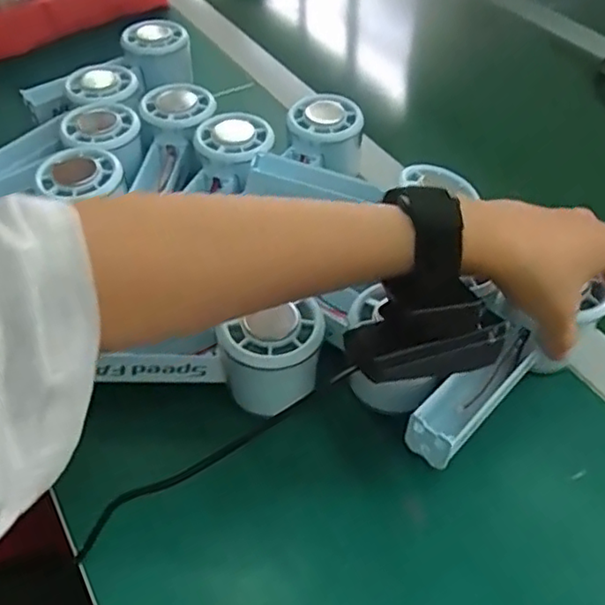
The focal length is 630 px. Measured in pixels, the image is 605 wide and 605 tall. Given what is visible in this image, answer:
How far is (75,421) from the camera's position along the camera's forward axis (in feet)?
0.88

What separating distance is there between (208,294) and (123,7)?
0.55m

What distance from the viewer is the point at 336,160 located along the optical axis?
0.47m

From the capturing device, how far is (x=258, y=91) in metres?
0.60

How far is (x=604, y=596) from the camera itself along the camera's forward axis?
1.001 ft

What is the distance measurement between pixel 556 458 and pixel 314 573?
0.15 meters

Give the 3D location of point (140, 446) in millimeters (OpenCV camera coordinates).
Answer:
(-91, 81, 354)

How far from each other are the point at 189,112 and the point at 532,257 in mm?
288

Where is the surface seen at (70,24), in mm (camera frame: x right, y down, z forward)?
(-247, -295, 667)

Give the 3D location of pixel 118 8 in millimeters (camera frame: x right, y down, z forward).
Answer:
(-199, -318, 681)

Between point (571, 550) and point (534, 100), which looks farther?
point (534, 100)

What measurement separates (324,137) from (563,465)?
270mm

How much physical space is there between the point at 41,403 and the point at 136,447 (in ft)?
0.36

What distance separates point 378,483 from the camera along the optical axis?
13.31 inches

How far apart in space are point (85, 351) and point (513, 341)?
24.0 cm

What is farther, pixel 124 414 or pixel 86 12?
pixel 86 12

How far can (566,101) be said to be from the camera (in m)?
0.87

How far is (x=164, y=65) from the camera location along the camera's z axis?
552 mm

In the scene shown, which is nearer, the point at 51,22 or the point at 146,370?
the point at 146,370

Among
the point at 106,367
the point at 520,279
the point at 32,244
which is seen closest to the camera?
the point at 32,244

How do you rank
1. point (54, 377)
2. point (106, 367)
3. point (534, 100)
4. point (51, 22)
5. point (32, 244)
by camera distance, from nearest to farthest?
1. point (32, 244)
2. point (54, 377)
3. point (106, 367)
4. point (51, 22)
5. point (534, 100)

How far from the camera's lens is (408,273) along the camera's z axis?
11.43 inches

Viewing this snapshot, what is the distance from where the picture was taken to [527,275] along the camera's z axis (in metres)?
0.29
